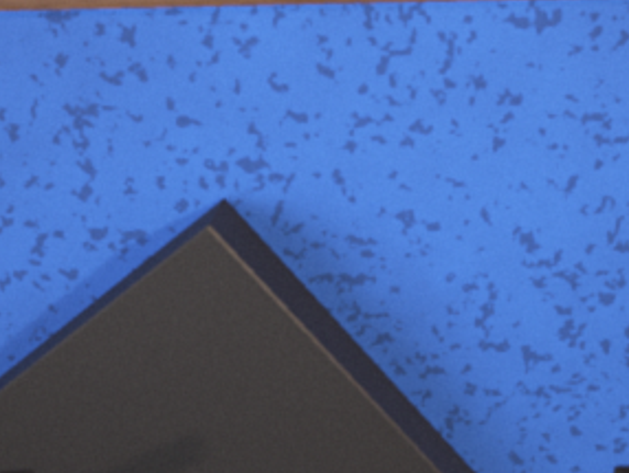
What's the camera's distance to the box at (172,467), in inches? approx. 8.4 inches
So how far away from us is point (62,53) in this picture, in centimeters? approx. 18.8 centimeters
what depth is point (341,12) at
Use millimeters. approx. 180 millimeters
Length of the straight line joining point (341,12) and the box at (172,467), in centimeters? approx. 16.1 centimeters
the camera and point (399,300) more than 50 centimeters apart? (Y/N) N
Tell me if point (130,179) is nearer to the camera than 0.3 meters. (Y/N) Y
